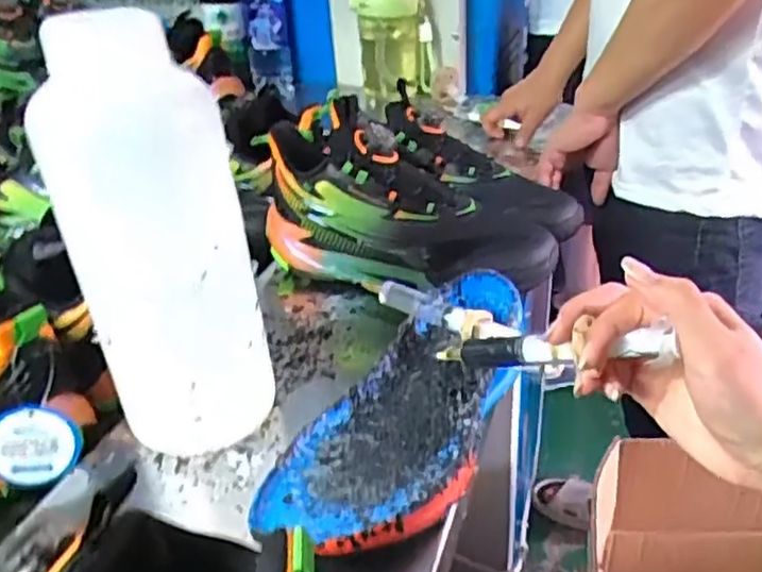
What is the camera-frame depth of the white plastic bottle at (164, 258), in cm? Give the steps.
Edge pixels: (80, 9), (233, 446)
Actual span parallel to the image plane ≈ 26.1 cm
Apparent span = √((233 − 80)² + (446 − 9)²) = 463 px
Focal length ≈ 720 px
Distance = focal length × actual span ÷ apparent span = 720 × 26.1 ÷ 463 = 40.6 cm
